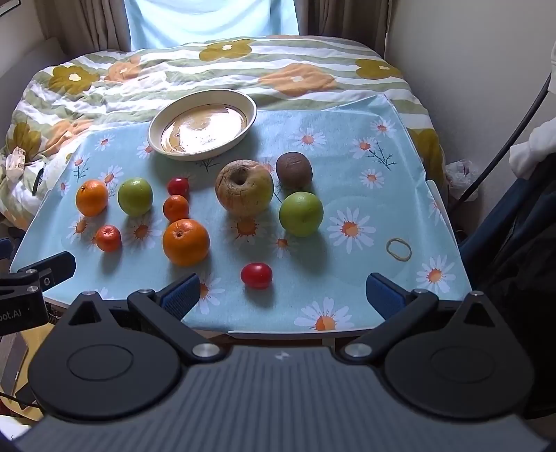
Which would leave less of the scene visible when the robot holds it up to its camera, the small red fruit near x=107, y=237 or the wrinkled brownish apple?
the wrinkled brownish apple

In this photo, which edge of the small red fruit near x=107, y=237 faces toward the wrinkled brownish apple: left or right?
right

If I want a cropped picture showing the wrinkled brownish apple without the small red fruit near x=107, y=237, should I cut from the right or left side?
left

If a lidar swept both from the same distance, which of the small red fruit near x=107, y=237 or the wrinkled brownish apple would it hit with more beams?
the wrinkled brownish apple

